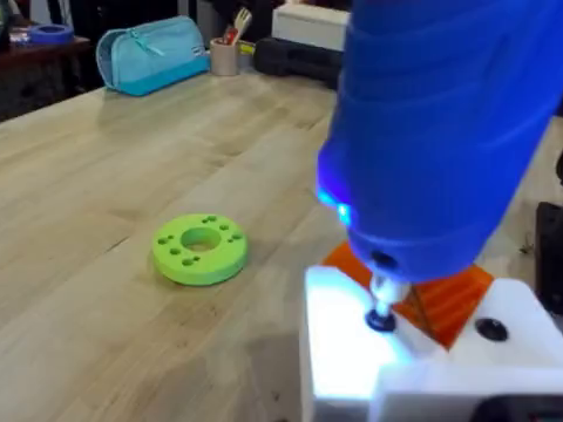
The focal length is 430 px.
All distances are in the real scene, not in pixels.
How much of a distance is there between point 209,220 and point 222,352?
0.14 metres

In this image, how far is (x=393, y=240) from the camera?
0.424 ft

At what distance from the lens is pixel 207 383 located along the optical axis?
1.014ft

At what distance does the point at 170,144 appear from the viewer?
0.60m

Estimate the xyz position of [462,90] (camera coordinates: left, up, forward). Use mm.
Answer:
(-43, 28, 100)

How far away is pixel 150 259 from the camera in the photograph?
410 mm

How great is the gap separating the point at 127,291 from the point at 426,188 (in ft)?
1.05

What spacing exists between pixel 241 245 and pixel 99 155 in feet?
0.90

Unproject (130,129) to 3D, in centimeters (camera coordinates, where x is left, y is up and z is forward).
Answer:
(21.9, 11.9, 62.6)

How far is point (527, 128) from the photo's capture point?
10.7 centimetres

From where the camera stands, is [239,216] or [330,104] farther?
[330,104]

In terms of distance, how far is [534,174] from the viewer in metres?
0.62

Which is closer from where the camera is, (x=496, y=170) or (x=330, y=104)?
(x=496, y=170)

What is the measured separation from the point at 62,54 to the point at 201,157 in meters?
1.03

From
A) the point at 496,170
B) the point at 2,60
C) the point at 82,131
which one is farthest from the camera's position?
the point at 2,60

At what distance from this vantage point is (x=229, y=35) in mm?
828

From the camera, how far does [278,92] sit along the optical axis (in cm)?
79.5

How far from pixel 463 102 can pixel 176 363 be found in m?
0.29

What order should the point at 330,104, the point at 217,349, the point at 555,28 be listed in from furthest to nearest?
the point at 330,104 > the point at 217,349 > the point at 555,28

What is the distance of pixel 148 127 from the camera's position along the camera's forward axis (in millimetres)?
637

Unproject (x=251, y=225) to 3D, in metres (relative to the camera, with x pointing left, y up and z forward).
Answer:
(0.032, -0.016, 0.464)

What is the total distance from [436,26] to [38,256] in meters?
0.41

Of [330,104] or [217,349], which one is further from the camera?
[330,104]
